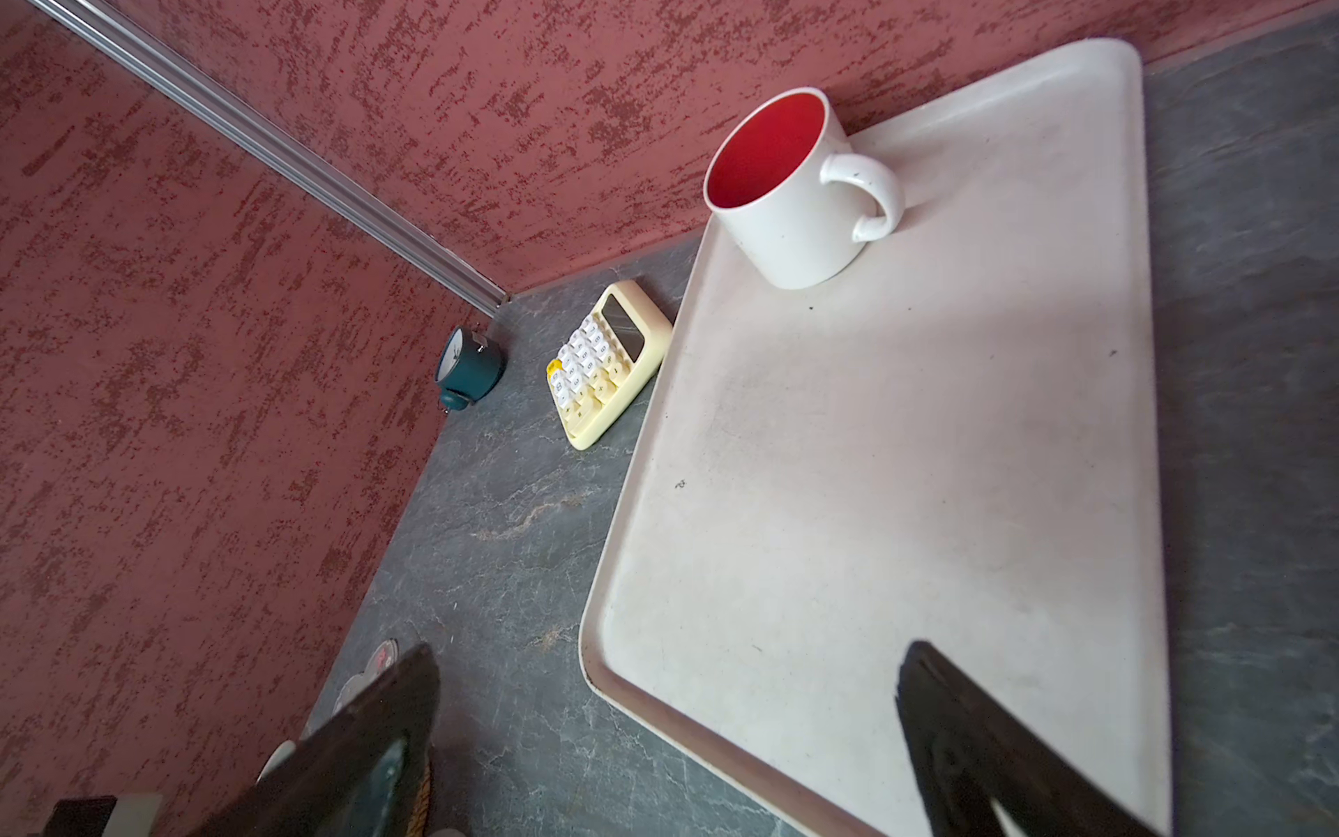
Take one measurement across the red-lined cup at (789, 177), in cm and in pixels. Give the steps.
Actual span ≈ 11.0 cm
Edges: (744, 120), (854, 257)
Span in pixels = √((854 − 744)² + (257 − 120)²) = 176 px
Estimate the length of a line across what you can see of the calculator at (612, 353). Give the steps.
Actual span ≈ 12.7 cm
Edges: (561, 420), (652, 302)
Span in pixels = √((652 − 561)² + (420 − 302)²) = 149 px
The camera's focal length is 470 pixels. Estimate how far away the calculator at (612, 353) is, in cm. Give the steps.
Depth = focal length × actual span ÷ span in pixels = 470 × 12.7 ÷ 149 = 40.1 cm
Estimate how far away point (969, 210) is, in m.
0.265
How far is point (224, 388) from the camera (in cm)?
55.7
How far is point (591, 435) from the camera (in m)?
0.400
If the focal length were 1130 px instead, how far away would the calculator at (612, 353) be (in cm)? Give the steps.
Depth = focal length × actual span ÷ span in pixels = 1130 × 12.7 ÷ 149 = 96.3 cm
